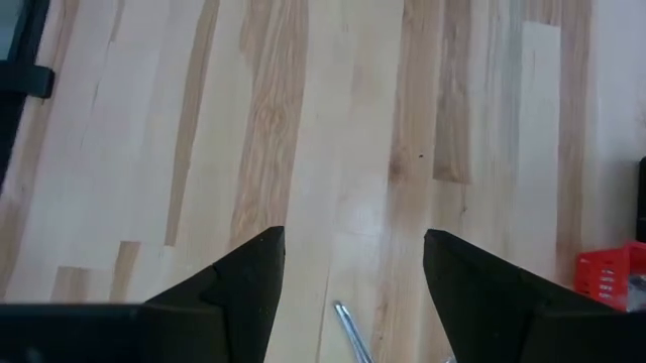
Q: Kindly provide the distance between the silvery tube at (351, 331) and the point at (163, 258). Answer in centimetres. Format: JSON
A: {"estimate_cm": 17}
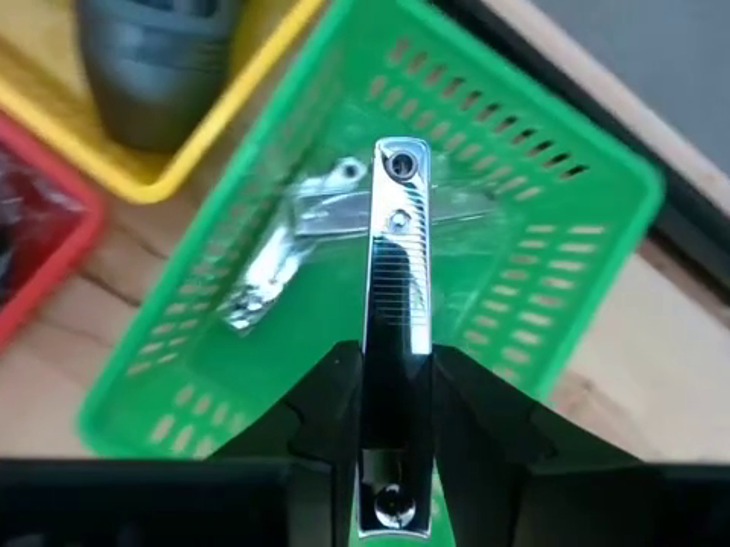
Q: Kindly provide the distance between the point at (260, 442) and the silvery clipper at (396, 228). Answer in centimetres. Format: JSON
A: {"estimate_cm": 5}
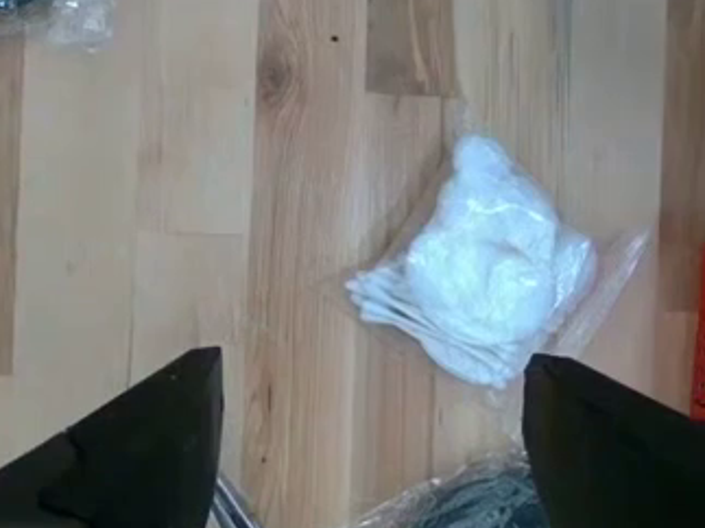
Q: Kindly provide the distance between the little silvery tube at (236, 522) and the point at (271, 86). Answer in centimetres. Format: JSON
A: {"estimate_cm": 17}
